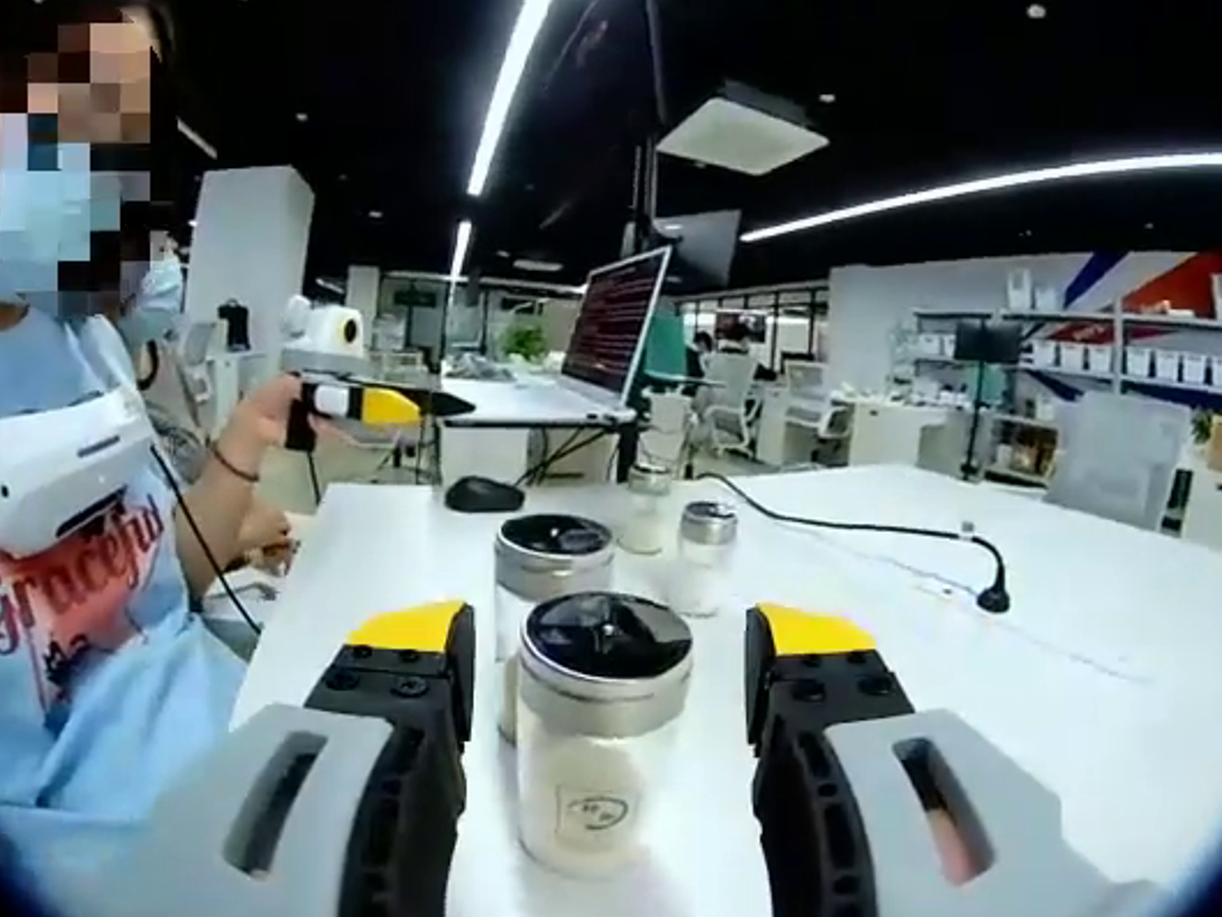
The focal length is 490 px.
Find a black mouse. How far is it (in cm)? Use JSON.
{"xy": [470, 495], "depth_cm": 56.9}
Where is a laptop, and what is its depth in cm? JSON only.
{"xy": [608, 338], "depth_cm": 79.4}
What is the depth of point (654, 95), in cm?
51.8
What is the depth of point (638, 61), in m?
0.542
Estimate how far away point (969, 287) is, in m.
3.970
